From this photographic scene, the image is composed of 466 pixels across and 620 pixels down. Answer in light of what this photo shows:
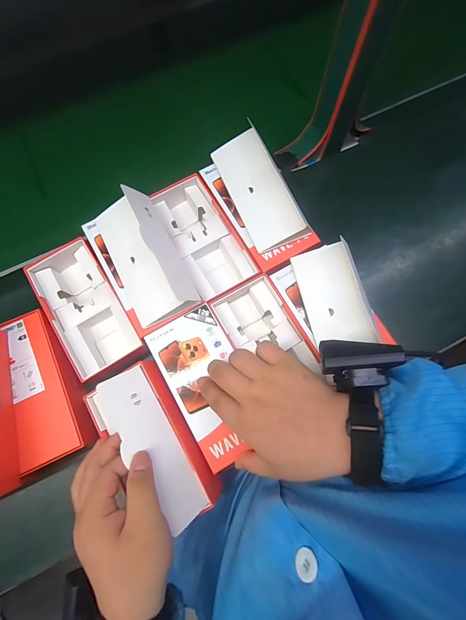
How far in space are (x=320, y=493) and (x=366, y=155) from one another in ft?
1.694

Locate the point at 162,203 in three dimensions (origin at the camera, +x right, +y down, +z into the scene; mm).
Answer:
(-103, -155, 427)

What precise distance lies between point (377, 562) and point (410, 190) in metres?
0.517

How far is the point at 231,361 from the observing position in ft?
0.998

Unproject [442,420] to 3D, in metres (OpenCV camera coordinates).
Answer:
(0.156, 0.082, 0.219)

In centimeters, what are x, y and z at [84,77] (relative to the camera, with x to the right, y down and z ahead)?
(-65.6, -103.1, 130.0)

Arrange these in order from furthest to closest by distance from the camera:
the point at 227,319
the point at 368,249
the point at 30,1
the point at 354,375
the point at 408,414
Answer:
the point at 30,1 > the point at 368,249 > the point at 227,319 > the point at 354,375 > the point at 408,414

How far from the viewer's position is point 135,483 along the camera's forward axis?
275 mm

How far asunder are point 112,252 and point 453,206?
1.766 feet

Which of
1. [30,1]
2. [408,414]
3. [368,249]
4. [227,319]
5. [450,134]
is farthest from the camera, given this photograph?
[30,1]

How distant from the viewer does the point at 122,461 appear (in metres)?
0.289

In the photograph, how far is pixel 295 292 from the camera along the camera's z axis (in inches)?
14.81

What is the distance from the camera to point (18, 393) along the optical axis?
0.350 m

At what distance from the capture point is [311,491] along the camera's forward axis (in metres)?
0.261

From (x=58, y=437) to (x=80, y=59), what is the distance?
155.1cm

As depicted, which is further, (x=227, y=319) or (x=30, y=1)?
(x=30, y=1)

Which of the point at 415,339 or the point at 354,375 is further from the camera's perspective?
the point at 415,339

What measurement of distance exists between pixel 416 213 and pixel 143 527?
0.558m

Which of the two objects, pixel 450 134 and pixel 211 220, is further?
pixel 450 134

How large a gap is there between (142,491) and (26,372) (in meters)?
0.207

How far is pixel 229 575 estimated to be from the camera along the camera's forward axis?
0.879 ft

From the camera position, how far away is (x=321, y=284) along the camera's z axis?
1.201 ft

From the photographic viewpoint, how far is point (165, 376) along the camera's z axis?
35.4 cm
